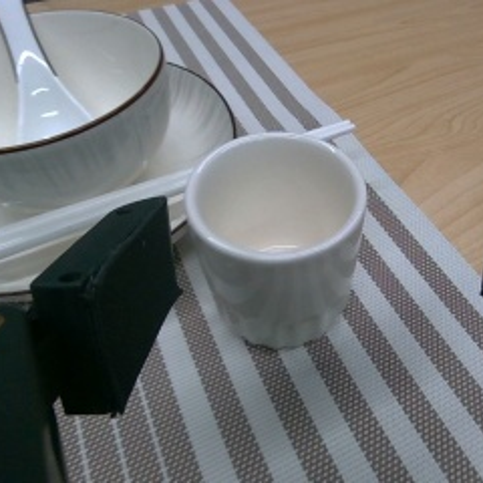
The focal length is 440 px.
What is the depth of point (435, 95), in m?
0.313
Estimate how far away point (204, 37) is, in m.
0.359
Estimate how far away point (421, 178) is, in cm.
25.8
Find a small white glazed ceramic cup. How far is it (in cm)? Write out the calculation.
Pixel: (276, 192)
Opposite edges: (275, 133), (275, 347)
Apparent size = 347 - 133 = 214 px
Actual size ≈ 8.6 cm
Depth = focal length * actual size / apparent size = 440 * 8.6 / 214 = 17.7 cm
